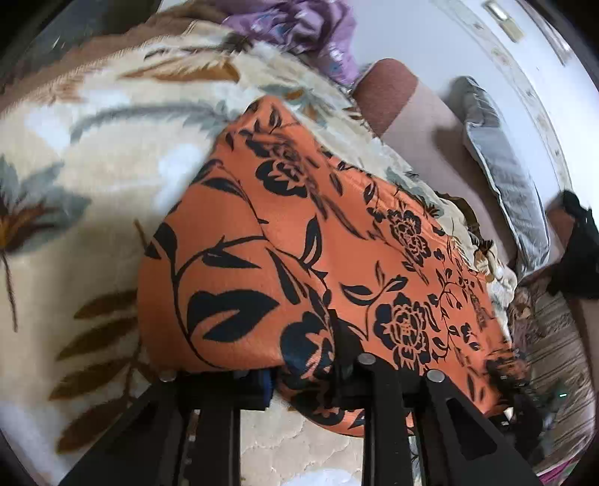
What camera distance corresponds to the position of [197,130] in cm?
16.6

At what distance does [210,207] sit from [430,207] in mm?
405

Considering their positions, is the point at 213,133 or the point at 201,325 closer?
the point at 201,325

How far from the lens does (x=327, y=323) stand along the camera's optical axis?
92 mm

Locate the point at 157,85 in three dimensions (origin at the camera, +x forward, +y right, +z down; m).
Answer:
(0.169, -0.160, -0.195)

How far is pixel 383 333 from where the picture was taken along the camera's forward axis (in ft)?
0.486

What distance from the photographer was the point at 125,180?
115mm

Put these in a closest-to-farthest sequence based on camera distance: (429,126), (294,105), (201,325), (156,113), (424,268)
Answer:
(201,325) < (156,113) < (424,268) < (294,105) < (429,126)

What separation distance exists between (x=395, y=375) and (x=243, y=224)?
0.083 metres

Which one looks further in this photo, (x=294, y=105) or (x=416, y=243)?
(x=294, y=105)

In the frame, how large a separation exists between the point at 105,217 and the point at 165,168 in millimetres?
58

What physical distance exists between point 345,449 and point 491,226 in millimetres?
660

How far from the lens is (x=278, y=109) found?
17.9 cm

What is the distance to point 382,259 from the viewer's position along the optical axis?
0.186 meters

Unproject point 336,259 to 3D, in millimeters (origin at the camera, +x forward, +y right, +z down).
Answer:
(149, 25, 2)

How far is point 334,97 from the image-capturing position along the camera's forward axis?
0.358 m

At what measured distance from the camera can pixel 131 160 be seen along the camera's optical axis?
0.122m

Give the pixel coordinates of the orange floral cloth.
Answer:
(300, 262)
